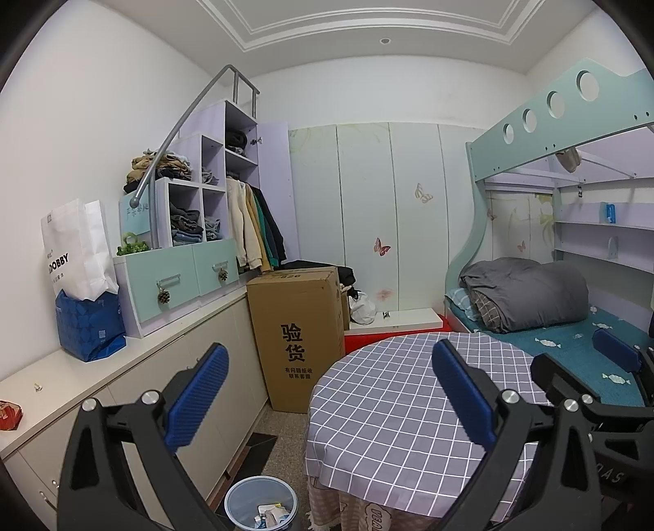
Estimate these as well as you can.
Q: Is the white counter near (x=122, y=359) more than 20 cm from where the picture was taken? Format: JSON
A: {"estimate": true}
Q: Is the spot at pixel (x=491, y=331) more than 200 cm from where the picture was taken? Format: JSON
A: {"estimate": false}
Q: Is the round table near (x=400, y=413) more than 21 cm from where the picture was taken? Format: JSON
A: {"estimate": true}
Q: Is the spot at pixel (x=390, y=312) more than 100 cm from where the picture was taken? Format: JSON
A: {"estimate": true}
Q: Is the tall cardboard box near (x=298, y=330) more than 51 cm from where the picture was taken? Format: JSON
A: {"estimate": true}
Q: Is the spot at pixel (x=507, y=259) more than 300 cm from where the picture was taken? Format: JSON
A: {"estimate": false}
Q: How far away does the spot at pixel (x=383, y=345) sit from the point where this was shot (centimeters)? Format: JSON
A: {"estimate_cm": 72}
